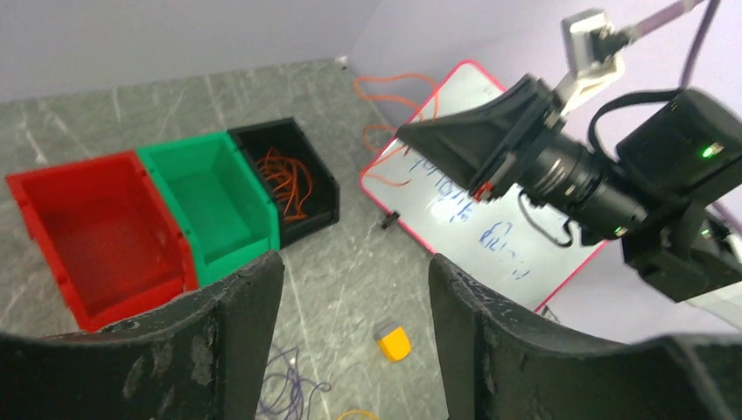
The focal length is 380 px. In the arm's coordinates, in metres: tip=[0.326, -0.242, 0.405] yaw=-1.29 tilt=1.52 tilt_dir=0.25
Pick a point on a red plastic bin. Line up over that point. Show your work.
Red plastic bin: at (104, 231)
Where the gripper would land: (187, 400)
Gap right in the image ≈ -0.145 m
Gap up in the image ≈ 0.175 m
Image right, in the arm's axes = (cos(yaw), sin(yaw)) = (cos(-1.29), sin(-1.29)) = (0.277, -0.961)
Image up, in the arm's axes = (-sin(yaw), cos(yaw)) = (0.961, 0.277)
Move = gap right × image right + gap up × image up = -0.145 × (0.277, -0.961) + 0.175 × (0.961, 0.277) = (0.128, 0.188) m
Goal = tip + move = (0.326, -0.242) + (0.128, 0.188) = (0.454, -0.054) m
Distance to move = √(0.128² + 0.188²) = 0.227 m
Lined up already (within 0.02 m)? 0.227 ≥ 0.02, so no
